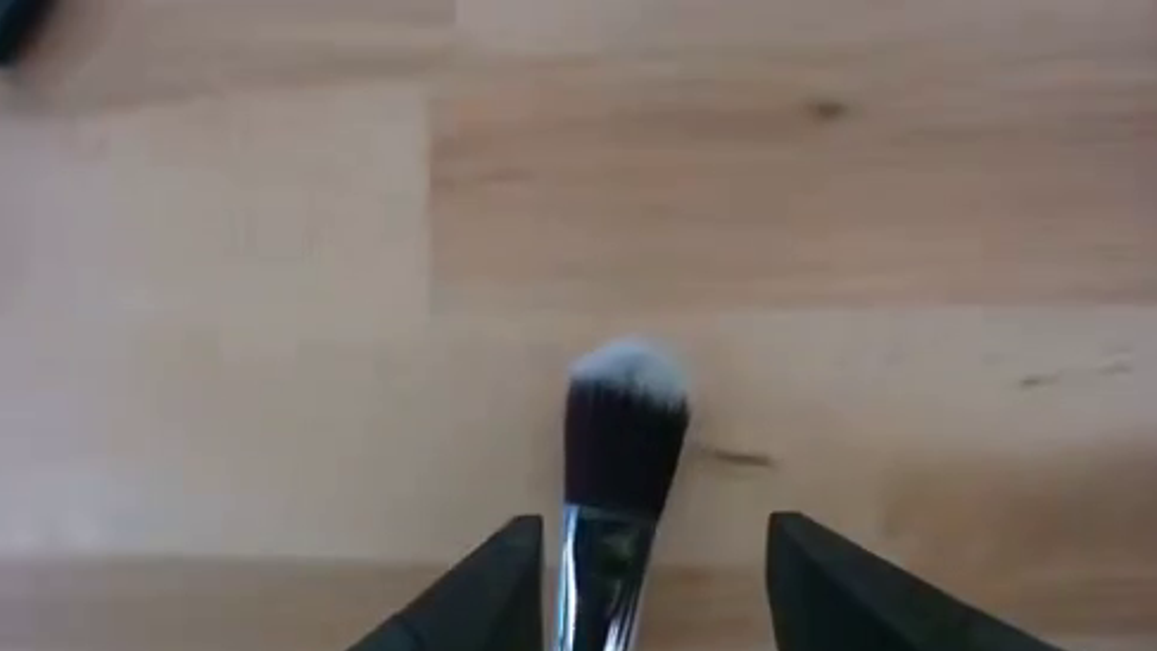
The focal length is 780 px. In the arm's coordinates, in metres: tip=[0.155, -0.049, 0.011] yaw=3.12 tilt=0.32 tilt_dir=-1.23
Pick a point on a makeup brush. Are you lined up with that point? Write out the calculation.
Makeup brush: pixel (609, 571)
Where the gripper would land: (674, 521)
Offset right in the image ~ -0.011 m
Offset up in the image ~ -0.007 m
Image right, in the arm's axes = (cos(yaw), sin(yaw)) = (cos(3.12), sin(3.12)) = (-1.000, 0.022)
Image up, in the arm's axes = (-sin(yaw), cos(yaw)) = (-0.022, -1.000)
Move = offset right * image right + offset up * image up = -0.011 * (-1.000, 0.022) + (-0.007) * (-0.022, -1.000) = (0.011, 0.007) m
Goal = tip + move = (0.155, -0.049) + (0.011, 0.007) = (0.166, -0.042) m
Distance to move = sqrt(0.011**2 + 0.007**2) = 0.013 m
Lined up (within 0.02 m)? 0.013 < 0.02, so yes
